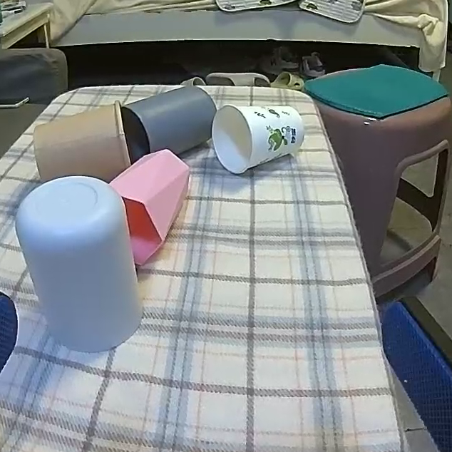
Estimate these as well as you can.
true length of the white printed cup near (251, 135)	0.10 m.
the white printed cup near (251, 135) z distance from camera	0.42 m.
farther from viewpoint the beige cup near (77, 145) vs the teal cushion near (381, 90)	The teal cushion.
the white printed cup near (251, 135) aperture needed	0.06 m.
